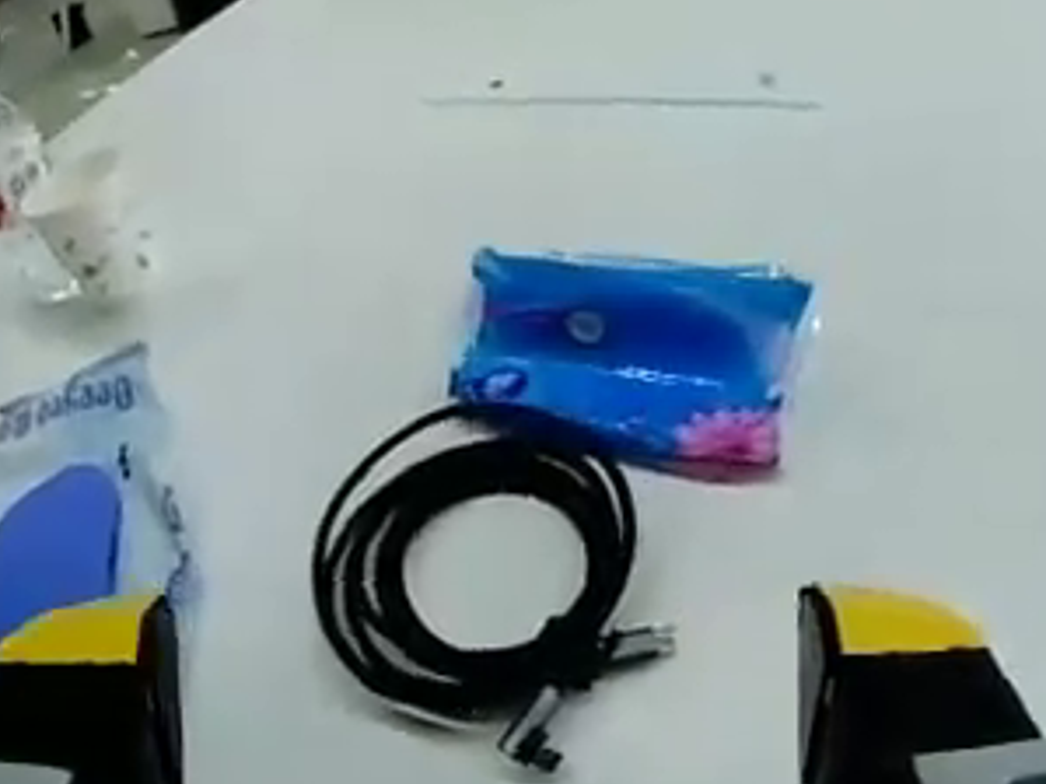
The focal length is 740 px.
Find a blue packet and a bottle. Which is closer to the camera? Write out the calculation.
Blue packet: at (662, 355), depth ≈ 26.4 cm
Bottle: at (1, 152), depth ≈ 36.5 cm
Comparison: 26.4 < 36.5
Answer: blue packet
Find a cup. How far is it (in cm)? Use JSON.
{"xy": [71, 204], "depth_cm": 34.7}
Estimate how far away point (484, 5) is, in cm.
67.9
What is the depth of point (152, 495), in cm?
27.6
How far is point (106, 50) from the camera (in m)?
4.08
